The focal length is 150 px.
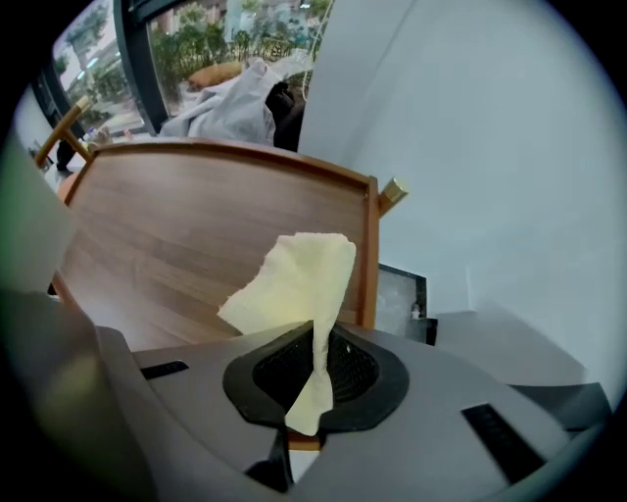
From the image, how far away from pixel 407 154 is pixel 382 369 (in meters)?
0.378

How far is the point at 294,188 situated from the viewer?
156 mm

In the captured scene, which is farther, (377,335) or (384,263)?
(384,263)

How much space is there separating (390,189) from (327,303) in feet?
0.428

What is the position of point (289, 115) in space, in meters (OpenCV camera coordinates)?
(-0.092, -0.409, 0.350)

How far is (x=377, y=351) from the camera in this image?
0.063 meters

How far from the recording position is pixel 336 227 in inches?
6.02

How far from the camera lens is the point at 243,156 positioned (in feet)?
0.507

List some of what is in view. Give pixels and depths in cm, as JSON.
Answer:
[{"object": "pale yellow cloth", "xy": [294, 279], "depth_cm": 12.1}, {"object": "wooden bench", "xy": [186, 225], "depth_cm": 12.2}]

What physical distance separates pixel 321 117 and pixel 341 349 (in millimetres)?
350

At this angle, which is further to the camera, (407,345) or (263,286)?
(263,286)

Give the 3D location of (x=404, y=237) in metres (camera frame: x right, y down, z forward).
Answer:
(0.356, -0.054, 0.575)

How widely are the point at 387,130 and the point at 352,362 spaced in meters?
0.358

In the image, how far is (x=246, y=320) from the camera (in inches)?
4.69

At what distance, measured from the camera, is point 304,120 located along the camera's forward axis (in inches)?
9.32

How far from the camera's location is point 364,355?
6.4cm

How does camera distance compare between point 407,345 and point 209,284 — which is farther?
point 209,284

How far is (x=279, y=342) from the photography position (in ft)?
0.239
